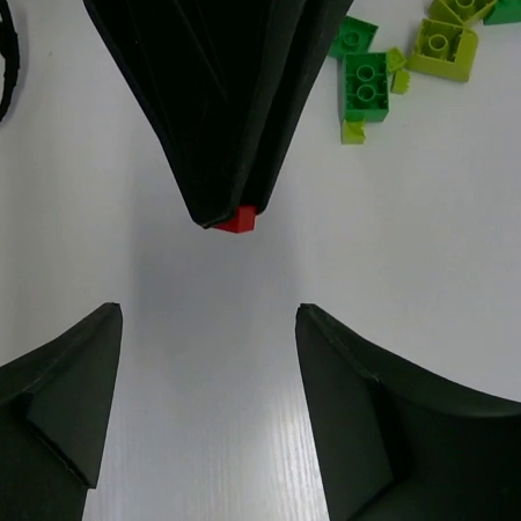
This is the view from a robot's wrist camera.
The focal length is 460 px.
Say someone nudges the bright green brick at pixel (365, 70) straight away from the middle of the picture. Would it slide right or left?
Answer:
right
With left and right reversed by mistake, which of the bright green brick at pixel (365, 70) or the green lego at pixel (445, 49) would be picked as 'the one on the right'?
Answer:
the bright green brick
